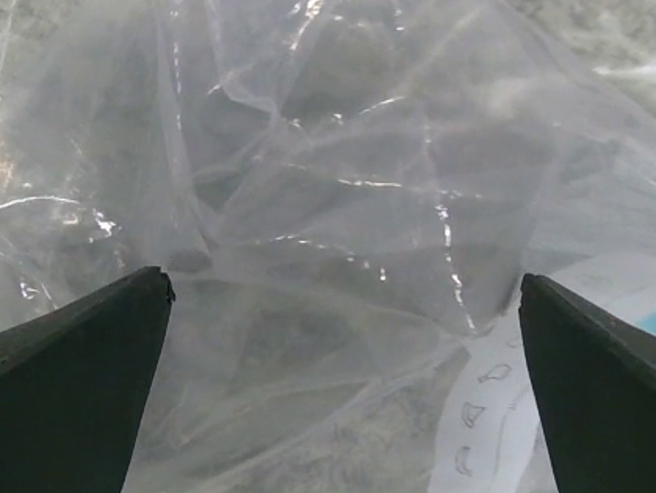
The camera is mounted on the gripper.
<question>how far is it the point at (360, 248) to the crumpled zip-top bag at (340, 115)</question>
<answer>1.7 inches</answer>
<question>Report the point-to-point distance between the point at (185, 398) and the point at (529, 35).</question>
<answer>6.2 inches</answer>
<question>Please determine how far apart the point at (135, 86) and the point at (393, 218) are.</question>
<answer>3.3 inches</answer>
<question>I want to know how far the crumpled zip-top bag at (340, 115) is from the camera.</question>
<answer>7.0 inches</answer>
